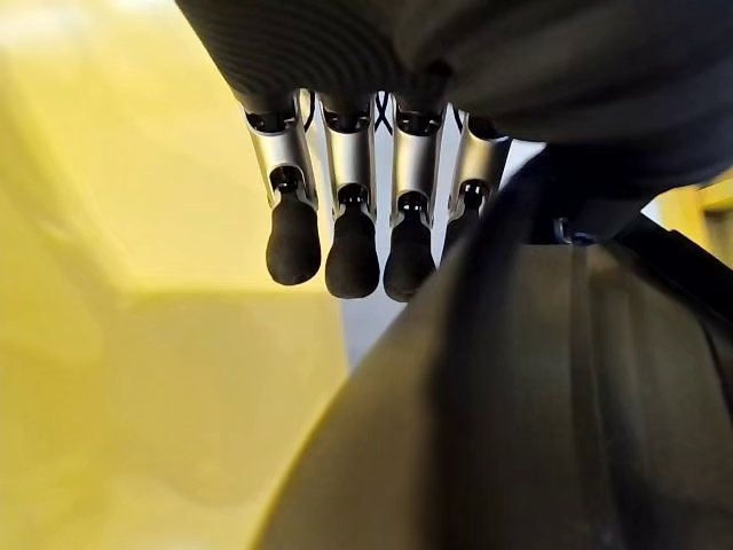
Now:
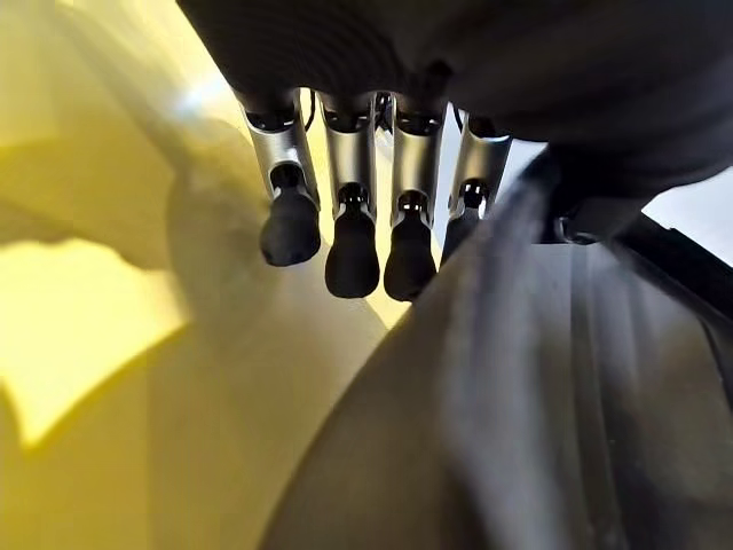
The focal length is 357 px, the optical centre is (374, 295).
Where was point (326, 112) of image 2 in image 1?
on the gripper
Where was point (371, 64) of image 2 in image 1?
on the gripper
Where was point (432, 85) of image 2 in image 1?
on the gripper
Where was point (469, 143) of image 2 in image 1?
on the gripper
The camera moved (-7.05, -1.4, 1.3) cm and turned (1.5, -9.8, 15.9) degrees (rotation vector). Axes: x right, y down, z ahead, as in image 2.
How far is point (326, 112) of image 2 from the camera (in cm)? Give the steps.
In image 1: it moves with the camera, so can't triangulate
Depth ≈ 10.8 cm
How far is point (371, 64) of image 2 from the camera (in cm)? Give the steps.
In image 1: it moves with the camera, so can't triangulate
Depth ≈ 6.8 cm
